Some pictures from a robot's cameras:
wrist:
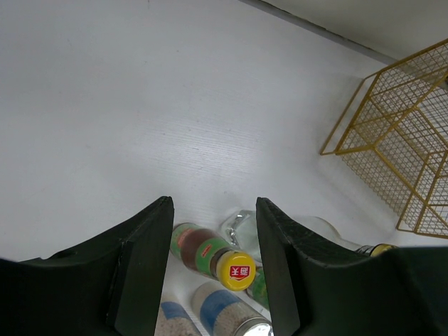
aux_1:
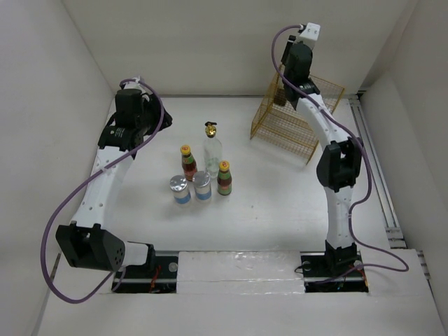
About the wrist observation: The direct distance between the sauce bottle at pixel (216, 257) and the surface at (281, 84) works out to 35.6 centimetres.
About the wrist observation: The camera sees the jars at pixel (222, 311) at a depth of 32.2 centimetres.
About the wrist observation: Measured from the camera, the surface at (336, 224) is 51.6 centimetres away.
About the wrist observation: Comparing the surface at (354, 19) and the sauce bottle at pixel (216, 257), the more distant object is the surface at (354, 19).
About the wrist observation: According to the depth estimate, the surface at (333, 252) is 7.4 centimetres from the camera.
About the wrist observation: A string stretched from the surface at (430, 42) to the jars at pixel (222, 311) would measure 66.4 centimetres.
